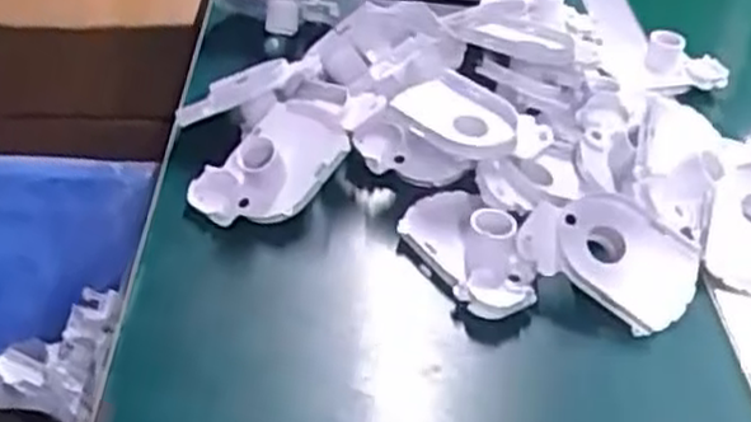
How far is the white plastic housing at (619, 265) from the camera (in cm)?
54.5
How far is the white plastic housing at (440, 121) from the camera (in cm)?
62.6
